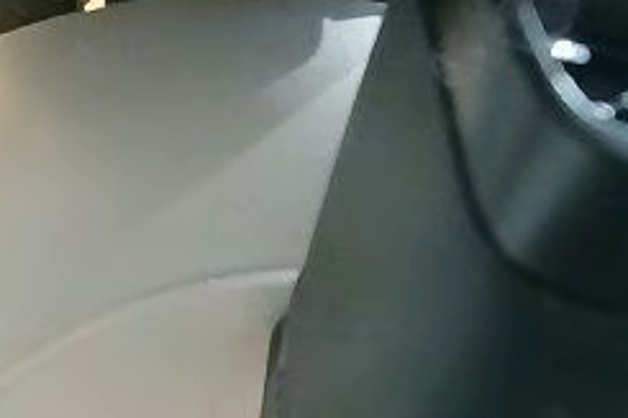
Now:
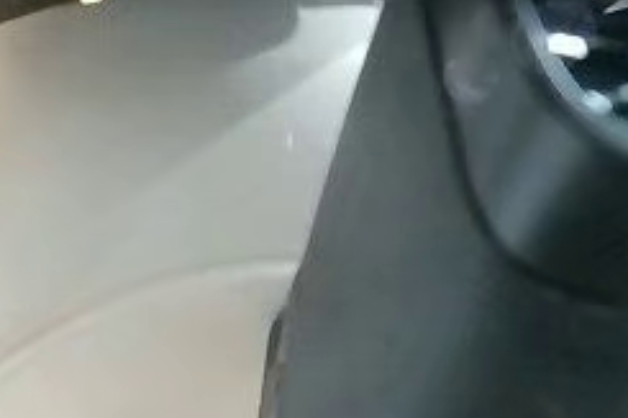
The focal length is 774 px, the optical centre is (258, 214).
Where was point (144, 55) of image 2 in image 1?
moved
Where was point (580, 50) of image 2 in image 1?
on the gripper
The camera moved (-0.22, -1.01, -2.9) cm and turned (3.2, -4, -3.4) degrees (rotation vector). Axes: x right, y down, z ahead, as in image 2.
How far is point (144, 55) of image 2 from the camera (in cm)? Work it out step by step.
In image 1: it moved, so can't triangulate
Depth by eye ≈ 10.8 cm
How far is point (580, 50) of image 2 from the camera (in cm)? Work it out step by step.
In image 1: it moves with the camera, so can't triangulate
Depth by eye ≈ 5.7 cm
